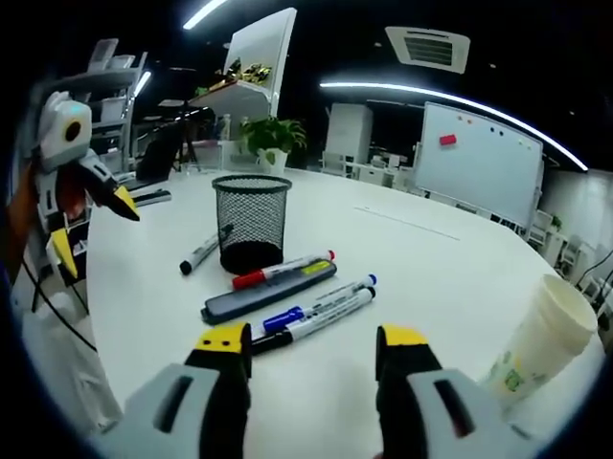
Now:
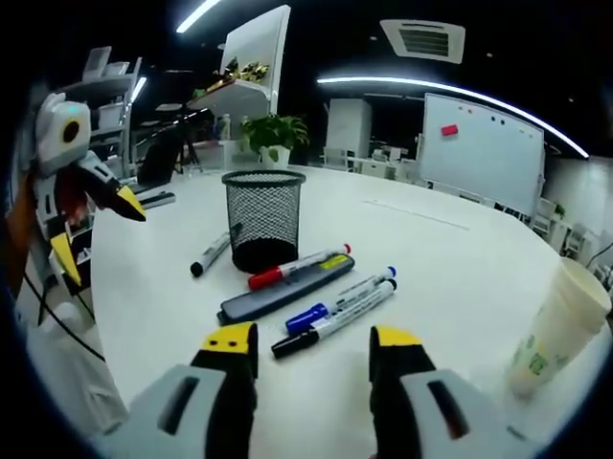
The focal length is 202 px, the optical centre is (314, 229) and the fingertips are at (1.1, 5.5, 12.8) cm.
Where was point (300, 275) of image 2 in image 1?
[281, 279]
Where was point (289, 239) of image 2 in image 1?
[275, 243]
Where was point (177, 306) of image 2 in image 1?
[166, 301]
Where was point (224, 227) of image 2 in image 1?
[214, 228]
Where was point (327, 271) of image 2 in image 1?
[308, 275]
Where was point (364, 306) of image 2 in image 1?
[339, 312]
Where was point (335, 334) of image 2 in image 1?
[310, 336]
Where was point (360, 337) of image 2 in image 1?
[334, 341]
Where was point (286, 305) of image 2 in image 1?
[267, 306]
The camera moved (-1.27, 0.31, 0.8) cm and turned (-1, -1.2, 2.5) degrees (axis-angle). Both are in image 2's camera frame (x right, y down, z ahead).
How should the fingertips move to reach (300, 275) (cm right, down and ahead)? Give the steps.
Same point in image 1: (281, 279)
Lens distortion: too large to triangulate
Depth by eye ≈ 18.9 cm
Right of the camera = (x − centre x) × depth ÷ focal length = (300 − 314) × 18.9 ÷ 202 = -1.3 cm
Down from the camera = (y − centre y) × depth ÷ focal length = (275 − 229) × 18.9 ÷ 202 = 4.3 cm
Offset = (right, down, depth) − fingertips = (-1.3, 4.3, 18.9) − (1.1, 5.5, 12.8) = (-2.4, -1.2, 6.1) cm
Between the fingers? no
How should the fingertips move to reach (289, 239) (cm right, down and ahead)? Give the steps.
Same point in image 1: (275, 243)
Lens distortion: too large to triangulate
Depth by eye ≈ 20.8 cm
Right of the camera = (x − centre x) × depth ÷ focal length = (289 − 314) × 20.8 ÷ 202 = -2.6 cm
Down from the camera = (y − centre y) × depth ÷ focal length = (239 − 229) × 20.8 ÷ 202 = 1.0 cm
Offset = (right, down, depth) − fingertips = (-2.6, 1.0, 20.8) − (1.1, 5.5, 12.8) = (-3.7, -4.5, 8.0) cm
Between the fingers? no
